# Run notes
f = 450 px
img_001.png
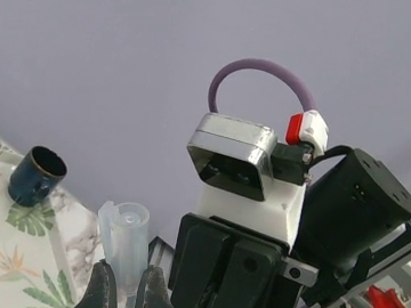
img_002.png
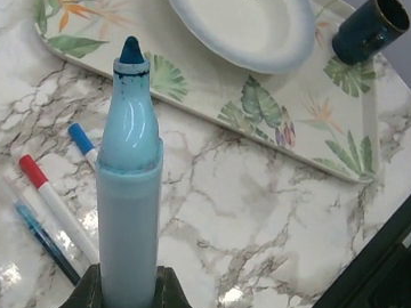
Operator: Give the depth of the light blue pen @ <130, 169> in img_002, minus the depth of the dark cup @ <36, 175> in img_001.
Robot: -558 millimeters
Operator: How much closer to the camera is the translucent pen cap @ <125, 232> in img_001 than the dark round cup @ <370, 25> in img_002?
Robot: 442 millimeters
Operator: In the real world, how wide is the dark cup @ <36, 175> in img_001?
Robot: 60 millimeters
